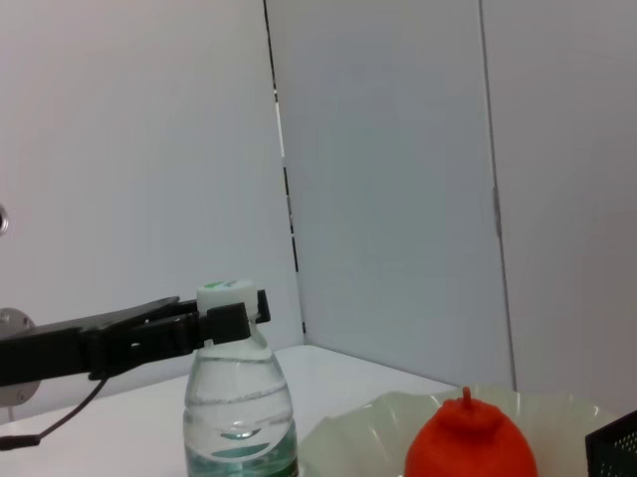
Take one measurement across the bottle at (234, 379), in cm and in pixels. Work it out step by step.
Real size ≈ 5.3 cm
Edge pixels: (188, 379), (285, 379)
Size in the image = 285 − 188 = 97 px
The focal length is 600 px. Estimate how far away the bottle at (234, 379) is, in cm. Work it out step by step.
Depth = focal length × real size ÷ size in the image = 600 × 5.3 ÷ 97 = 32.8 cm
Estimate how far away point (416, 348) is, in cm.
70.9
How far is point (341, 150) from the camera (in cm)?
78.1
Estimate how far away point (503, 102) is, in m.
0.552
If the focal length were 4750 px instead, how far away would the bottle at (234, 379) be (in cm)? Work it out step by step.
Depth = focal length × real size ÷ size in the image = 4750 × 5.3 ÷ 97 = 259.5 cm
